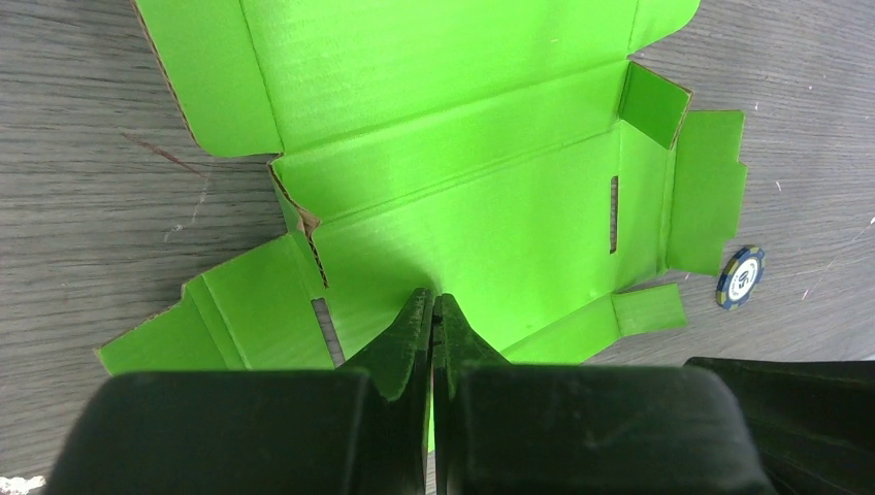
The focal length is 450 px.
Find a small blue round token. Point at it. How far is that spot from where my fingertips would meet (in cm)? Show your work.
Where the fingertips would meet: at (429, 303), depth ≈ 14.9 cm
Small blue round token: at (742, 272), depth ≈ 25.3 cm
Forward = object depth - fingertip depth = 25.3 - 14.9 = 10.4 cm
Right of the fingertips ≈ 17.7 cm
Down from the fingertips ≈ -0.5 cm
Straight-line distance = √(forward² + right² + down²) = √(10.4² + 17.7² + (-0.5)²) = 20.5 cm
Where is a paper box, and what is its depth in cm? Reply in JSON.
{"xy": [503, 172], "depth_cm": 15.0}
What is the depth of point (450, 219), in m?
0.146
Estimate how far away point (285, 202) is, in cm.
11.8
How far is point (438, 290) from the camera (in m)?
0.154
